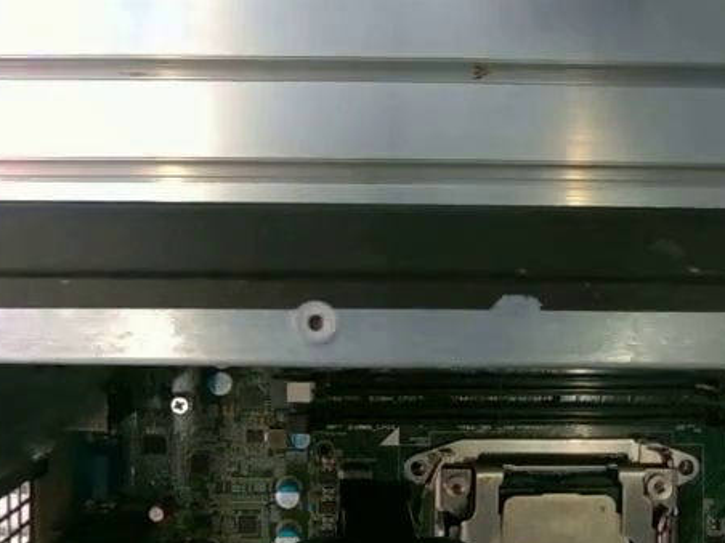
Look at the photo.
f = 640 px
Which one is deeper in the image, the spot at pixel <481, 69> or the spot at pixel <550, 234>? Answer in a sentence.
=> Depth comparison of the spot at pixel <550, 234> and the spot at pixel <481, 69>: the farther is the spot at pixel <481, 69>.
Please tell me the depth of the spot at pixel <48, 2> as seen from the camera. Answer in a sentence.
=> The spot at pixel <48, 2> lies at roughly 23.8 cm from the camera.
camera to the spot at pixel <143, 341> longer than camera to the spot at pixel <517, 119>? True or false?
=> false
i need the depth for the spot at pixel <24, 316>
Answer in a sentence.
=> The range from the camera to the spot at pixel <24, 316> is 7.0 cm.
Less than 5 cm from the camera: is that where the spot at pixel <193, 249> is? True or false?
=> false
Tell me how far it is between the spot at pixel <517, 119> and the spot at pixel <48, 2>. Answer in a sentence.
=> A straight line from the spot at pixel <517, 119> to the spot at pixel <48, 2> would be 18.8 cm long.
